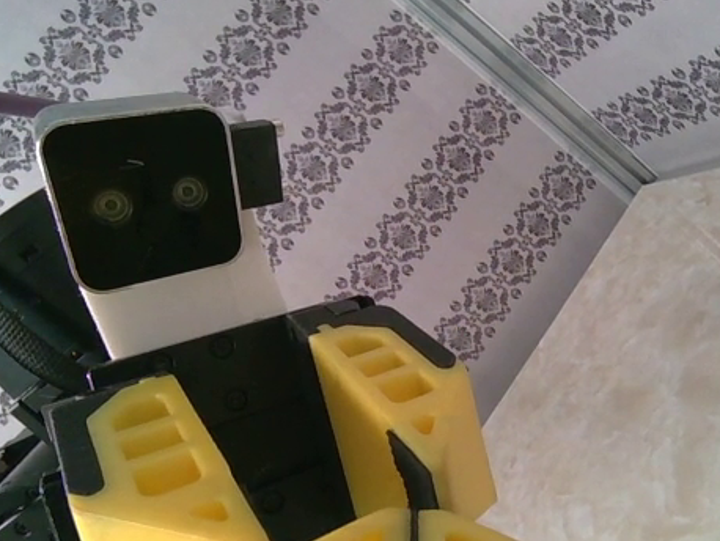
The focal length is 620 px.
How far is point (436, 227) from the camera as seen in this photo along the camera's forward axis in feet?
2.520

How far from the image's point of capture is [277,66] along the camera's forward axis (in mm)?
740

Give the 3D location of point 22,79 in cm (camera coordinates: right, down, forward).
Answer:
(-35.7, -20.2, 69.8)

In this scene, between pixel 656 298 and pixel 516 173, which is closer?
pixel 656 298

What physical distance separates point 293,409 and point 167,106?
85 millimetres

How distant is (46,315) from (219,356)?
0.090 metres

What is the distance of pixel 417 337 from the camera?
153 millimetres

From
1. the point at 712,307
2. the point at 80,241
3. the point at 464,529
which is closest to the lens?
the point at 464,529

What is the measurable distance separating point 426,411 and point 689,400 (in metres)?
0.403

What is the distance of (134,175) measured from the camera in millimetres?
154

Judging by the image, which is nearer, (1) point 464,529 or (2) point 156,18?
(1) point 464,529

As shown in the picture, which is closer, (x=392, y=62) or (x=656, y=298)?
(x=656, y=298)

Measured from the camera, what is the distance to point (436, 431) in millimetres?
117

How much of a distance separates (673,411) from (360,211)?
42.5 cm

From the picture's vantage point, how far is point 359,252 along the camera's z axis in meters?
0.753

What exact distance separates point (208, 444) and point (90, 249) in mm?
63

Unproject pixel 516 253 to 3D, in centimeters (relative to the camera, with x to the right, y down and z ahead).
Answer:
(20.1, -2.1, 78.4)

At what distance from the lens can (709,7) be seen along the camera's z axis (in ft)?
1.681

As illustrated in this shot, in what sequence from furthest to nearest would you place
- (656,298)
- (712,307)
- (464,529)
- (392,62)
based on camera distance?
(392,62) > (656,298) > (712,307) > (464,529)

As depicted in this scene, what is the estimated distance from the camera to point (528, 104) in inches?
30.59

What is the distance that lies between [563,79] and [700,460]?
0.497m

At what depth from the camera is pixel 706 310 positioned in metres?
0.490

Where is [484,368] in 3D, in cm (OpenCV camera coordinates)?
(15.9, 12.5, 77.0)
